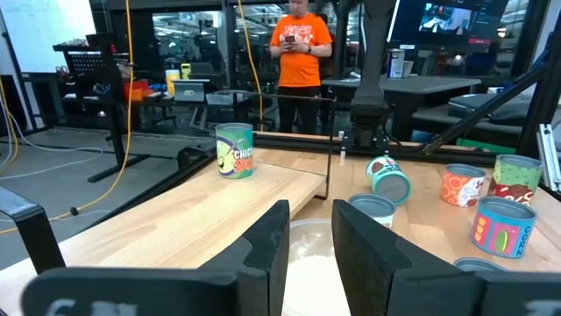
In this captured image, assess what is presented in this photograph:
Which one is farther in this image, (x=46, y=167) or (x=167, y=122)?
(x=167, y=122)

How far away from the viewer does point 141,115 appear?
11.895ft

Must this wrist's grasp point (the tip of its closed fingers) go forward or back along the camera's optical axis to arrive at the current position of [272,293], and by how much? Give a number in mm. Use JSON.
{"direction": "back", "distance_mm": 47}

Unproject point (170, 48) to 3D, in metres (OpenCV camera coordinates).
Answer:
(-1.402, -1.397, 3.510)

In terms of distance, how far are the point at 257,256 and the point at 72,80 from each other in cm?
276.3

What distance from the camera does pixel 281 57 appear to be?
7.437 ft

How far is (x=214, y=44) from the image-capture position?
3.509 metres

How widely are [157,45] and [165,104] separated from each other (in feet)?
6.107

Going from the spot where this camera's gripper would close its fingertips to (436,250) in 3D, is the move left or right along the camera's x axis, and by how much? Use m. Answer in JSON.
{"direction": "right", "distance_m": 0.197}

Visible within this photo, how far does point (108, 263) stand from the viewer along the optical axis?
287 millimetres

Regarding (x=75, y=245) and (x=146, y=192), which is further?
(x=146, y=192)

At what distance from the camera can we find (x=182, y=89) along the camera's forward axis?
2049 mm

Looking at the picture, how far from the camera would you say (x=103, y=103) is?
2143mm

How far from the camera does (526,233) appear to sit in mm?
353

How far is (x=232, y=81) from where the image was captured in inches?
136.97

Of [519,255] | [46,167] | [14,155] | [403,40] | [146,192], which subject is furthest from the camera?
[14,155]

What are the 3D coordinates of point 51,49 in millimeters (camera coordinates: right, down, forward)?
(-2761, -1327, 3343)

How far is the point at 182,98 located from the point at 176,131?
1.741 metres

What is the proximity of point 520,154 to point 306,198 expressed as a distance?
55.8 centimetres

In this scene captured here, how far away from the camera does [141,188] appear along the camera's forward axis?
244.0 centimetres

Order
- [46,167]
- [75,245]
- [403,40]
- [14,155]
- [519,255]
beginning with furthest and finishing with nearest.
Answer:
[14,155]
[46,167]
[403,40]
[519,255]
[75,245]

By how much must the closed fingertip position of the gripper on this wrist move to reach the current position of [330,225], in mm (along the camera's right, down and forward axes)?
(52, 66, 270)

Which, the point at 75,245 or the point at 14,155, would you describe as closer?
the point at 75,245

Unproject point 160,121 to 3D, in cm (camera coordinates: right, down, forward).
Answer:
(-158.6, -51.3, 366.9)

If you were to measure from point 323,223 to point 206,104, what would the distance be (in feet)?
6.003

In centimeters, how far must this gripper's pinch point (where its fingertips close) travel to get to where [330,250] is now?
27.3

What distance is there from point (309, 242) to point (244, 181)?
16.4 cm
